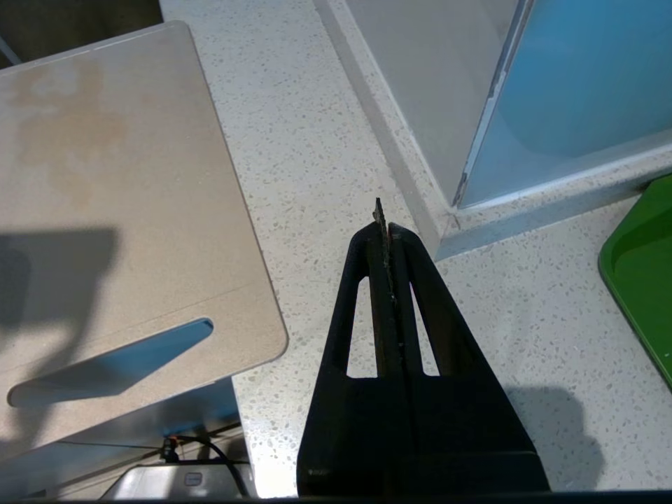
At what distance from the camera does point x=199, y=292 appear? Use centimeters. Digits only.
35.1
At what distance from the camera does point x=232, y=127 appear? Use centimeters. Digits only.
42.5
At what distance from the camera does point x=247, y=296 appear? Use centimeters. Digits only.
34.8
At what distance from the camera does point x=220, y=338 appear? Use centimeters. Digits only.
33.4
At what distance from the camera does point x=377, y=116 appear? Use centimeters. Digits only.
38.3
